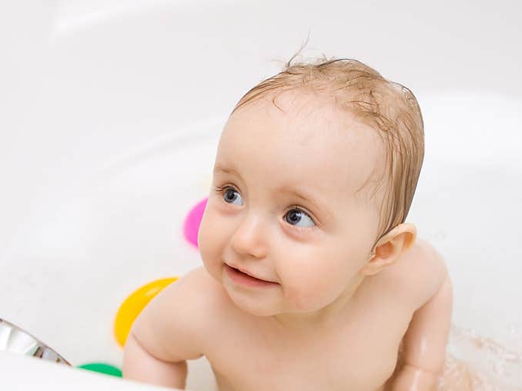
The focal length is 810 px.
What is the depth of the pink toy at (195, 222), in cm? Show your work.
Edges: (204, 198), (194, 247)
Actual size ≈ 8.2 cm
Size in the image = √((204 − 194)² + (247 − 198)²) = 50 px
Depth = focal length × actual size / size in the image = 810 × 8.2 / 50 = 132.8 cm
